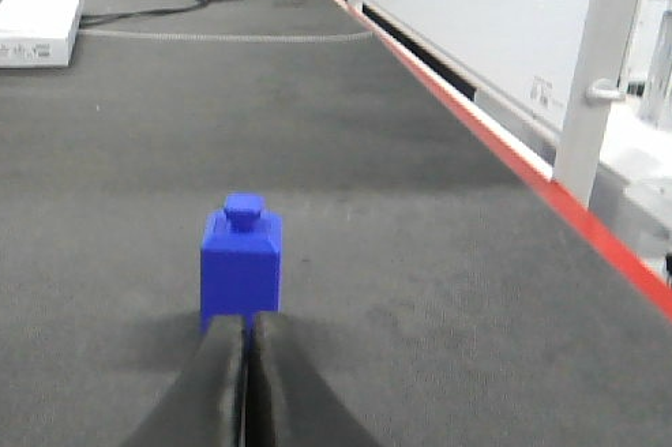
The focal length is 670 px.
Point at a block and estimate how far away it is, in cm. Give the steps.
Location: (241, 260)
Endpoints: (201, 261), (281, 261)
Size in the image = 281 - 201 = 80 px
Actual size ≈ 4.6 cm
Depth = focal length * actual size / size in the image = 670 * 4.6 / 80 = 38.5 cm
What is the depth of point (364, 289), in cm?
48.6
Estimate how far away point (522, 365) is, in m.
0.414
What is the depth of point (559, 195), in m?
0.651
